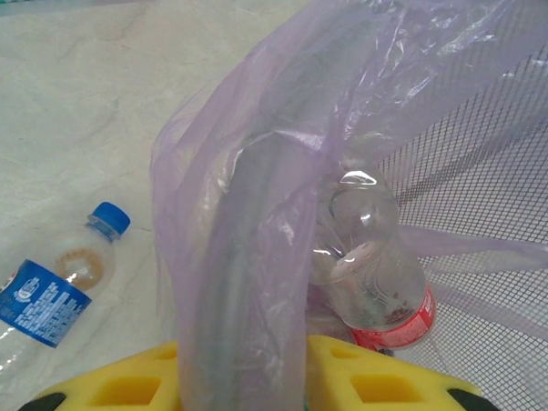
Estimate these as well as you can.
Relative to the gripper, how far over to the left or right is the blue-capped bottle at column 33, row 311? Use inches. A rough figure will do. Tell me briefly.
Approximately 6 in left.
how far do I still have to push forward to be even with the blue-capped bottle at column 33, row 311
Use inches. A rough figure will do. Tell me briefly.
Approximately 5 in.
